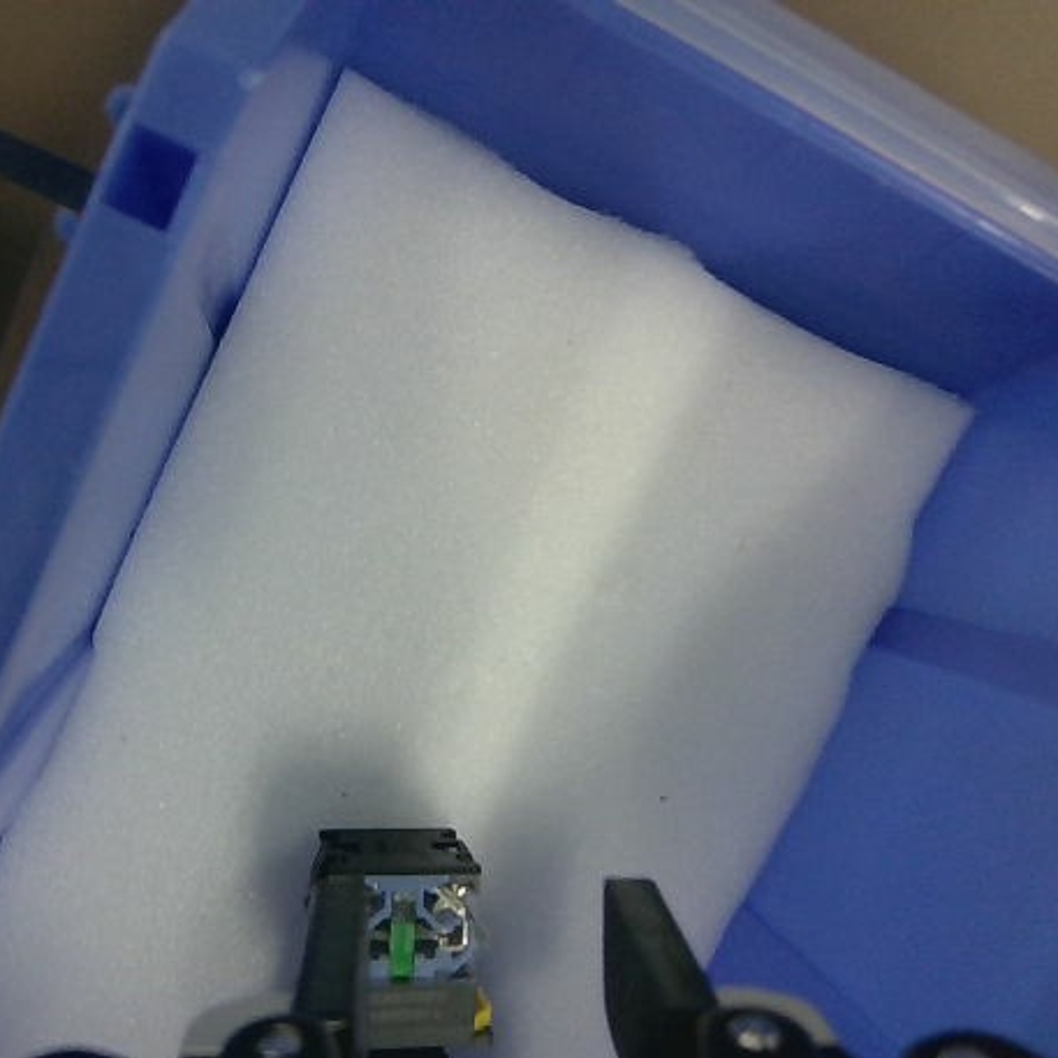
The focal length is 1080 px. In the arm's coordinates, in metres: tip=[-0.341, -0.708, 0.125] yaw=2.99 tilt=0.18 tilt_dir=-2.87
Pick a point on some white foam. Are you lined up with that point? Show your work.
White foam: pixel (522, 542)
Spot straight below the gripper: (392, 786)
Error right in the image ≈ 0.032 m
Error up in the image ≈ 0.056 m
Image right, in the arm's axes = (cos(yaw), sin(yaw)) = (cos(2.99), sin(2.99)) = (-0.989, 0.151)
Image up, in the arm's axes = (-sin(yaw), cos(yaw)) = (-0.151, -0.989)
Move = error right · image right + error up · image up = 0.032 · (-0.989, 0.151) + 0.056 · (-0.151, -0.989) = (-0.040, -0.051) m
Target = tip + move = (-0.341, -0.708) + (-0.040, -0.051) = (-0.381, -0.759) m
Distance to move = √((-0.040)² + (-0.051)²) = 0.065 m
Lined up (within 0.02 m)? 0.065 ≥ 0.02, so no
